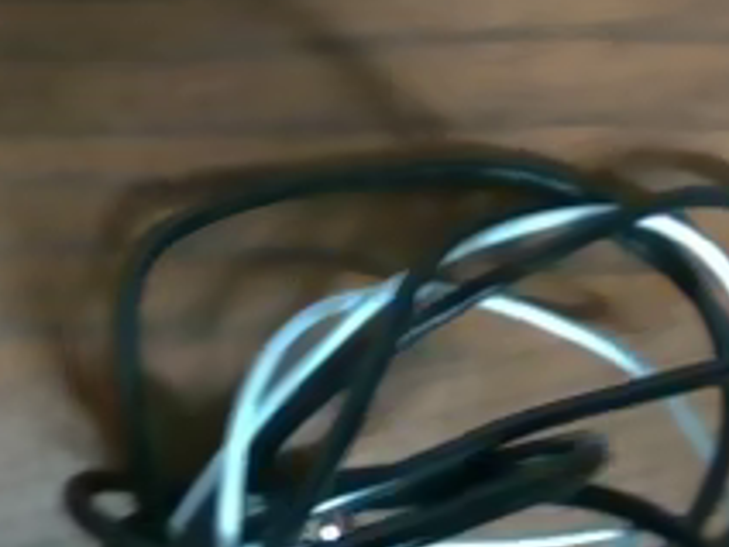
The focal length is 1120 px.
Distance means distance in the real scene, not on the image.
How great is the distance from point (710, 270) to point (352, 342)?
80 mm

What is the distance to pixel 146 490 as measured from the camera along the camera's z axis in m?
0.202

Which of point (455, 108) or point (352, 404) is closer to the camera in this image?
point (352, 404)

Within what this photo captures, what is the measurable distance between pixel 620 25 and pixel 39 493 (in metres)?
0.146

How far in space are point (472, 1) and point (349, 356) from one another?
0.243ft

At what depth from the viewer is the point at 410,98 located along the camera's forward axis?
219 mm

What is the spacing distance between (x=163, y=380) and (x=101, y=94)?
0.052 meters

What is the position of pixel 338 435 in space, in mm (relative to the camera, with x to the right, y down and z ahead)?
(-4, 28, 193)

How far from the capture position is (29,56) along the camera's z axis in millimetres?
201

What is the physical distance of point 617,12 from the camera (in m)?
0.231

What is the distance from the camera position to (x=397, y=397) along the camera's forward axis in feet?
0.713

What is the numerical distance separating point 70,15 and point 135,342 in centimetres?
5.9

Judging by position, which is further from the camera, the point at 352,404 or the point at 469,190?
the point at 469,190

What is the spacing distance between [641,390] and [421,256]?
5.4 centimetres

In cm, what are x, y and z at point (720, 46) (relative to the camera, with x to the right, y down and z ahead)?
(7.5, -4.8, 23.7)

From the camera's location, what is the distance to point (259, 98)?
0.212 m

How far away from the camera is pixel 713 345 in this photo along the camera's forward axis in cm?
23.5

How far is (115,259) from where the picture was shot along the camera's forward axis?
204 mm

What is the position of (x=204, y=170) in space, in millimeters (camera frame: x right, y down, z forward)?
(-29, -18, 209)

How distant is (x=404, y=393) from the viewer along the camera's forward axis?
21.8cm
